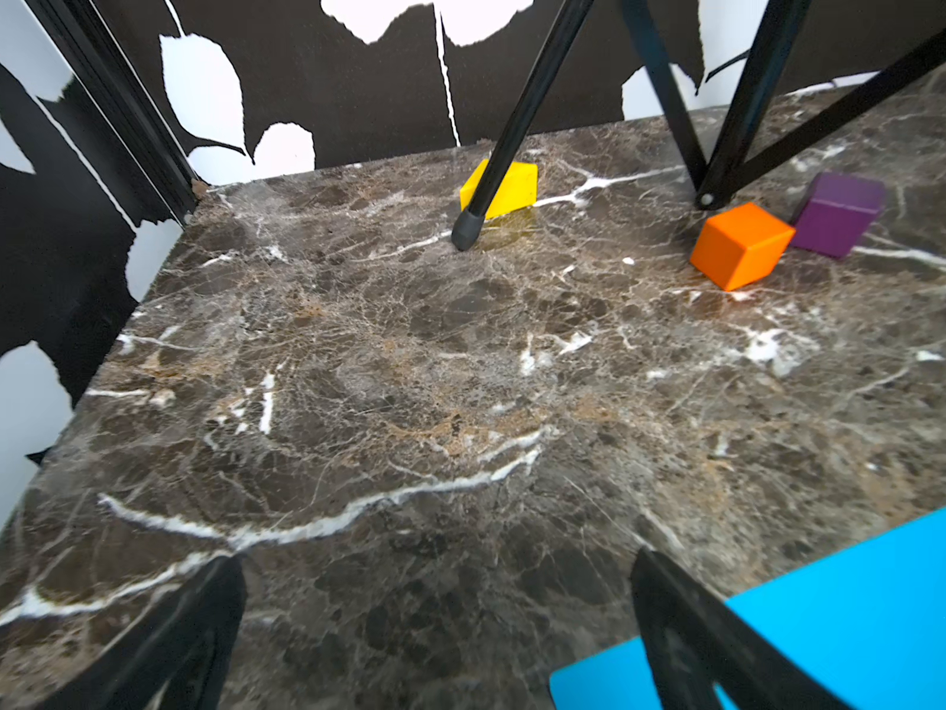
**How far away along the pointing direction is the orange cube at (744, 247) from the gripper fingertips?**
Roughly 14.2 centimeters.

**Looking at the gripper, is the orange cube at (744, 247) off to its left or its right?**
Right, as far as I can tell.

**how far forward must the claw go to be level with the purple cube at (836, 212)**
About 15.8 centimeters.

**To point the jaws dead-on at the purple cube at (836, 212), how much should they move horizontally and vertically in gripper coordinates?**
You'd move 21.9 centimeters right and 5.1 centimeters up.

